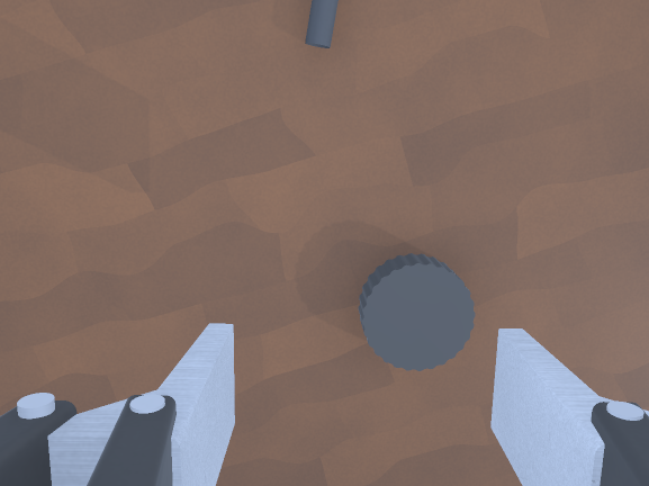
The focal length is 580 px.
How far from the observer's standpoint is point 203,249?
163 millimetres

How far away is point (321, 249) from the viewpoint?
0.164 m

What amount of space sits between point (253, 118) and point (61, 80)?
1.99 inches

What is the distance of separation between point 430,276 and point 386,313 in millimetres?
16

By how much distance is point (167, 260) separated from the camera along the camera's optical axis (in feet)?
0.536

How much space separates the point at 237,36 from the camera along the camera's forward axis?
15.1cm

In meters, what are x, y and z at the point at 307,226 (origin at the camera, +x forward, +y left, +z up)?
(0.163, 0.005, 0.005)

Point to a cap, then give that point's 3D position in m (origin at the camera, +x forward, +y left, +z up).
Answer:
(415, 312), at (0.158, -0.025, -0.019)

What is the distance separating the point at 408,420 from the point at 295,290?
5.4cm

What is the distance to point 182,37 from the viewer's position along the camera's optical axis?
0.150 metres

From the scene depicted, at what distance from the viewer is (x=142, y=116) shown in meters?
0.154

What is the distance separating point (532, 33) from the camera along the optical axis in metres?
0.154

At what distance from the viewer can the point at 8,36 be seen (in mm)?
149

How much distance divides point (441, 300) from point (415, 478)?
64mm

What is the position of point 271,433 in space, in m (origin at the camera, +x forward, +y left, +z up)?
(0.177, 0.016, -0.058)
